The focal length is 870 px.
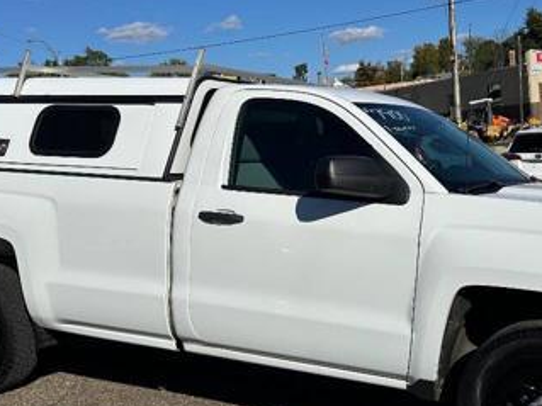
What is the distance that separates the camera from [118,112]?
503cm

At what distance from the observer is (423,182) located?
400cm

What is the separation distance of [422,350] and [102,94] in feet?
7.89

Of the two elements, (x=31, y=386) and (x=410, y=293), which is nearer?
(x=410, y=293)

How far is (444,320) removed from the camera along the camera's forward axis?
385 centimetres

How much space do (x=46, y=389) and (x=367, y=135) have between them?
2832mm

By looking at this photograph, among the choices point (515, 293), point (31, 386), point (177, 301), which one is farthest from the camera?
point (31, 386)

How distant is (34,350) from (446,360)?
105 inches

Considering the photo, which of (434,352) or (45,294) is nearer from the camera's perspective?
(434,352)

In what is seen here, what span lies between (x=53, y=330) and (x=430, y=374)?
248 cm

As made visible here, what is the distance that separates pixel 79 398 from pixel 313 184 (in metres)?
2.24

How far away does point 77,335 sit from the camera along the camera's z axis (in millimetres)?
5268

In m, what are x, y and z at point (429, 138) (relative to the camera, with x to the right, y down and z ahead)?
(0.83, -0.34, 4.48)

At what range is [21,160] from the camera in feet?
17.4

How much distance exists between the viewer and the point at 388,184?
3.98 m

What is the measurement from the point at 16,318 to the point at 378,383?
2.37m

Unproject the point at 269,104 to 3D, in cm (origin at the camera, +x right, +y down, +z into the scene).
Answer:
(-1, -52, 462)

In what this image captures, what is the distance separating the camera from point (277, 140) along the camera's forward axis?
14.9 ft

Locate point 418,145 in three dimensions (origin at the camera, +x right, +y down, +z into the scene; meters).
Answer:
(0.74, -0.29, 4.29)

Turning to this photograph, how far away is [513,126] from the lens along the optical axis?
2007 inches

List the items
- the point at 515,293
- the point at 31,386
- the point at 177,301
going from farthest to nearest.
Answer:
the point at 31,386 → the point at 177,301 → the point at 515,293

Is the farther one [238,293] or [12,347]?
[12,347]

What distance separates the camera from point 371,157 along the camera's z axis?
4.16m
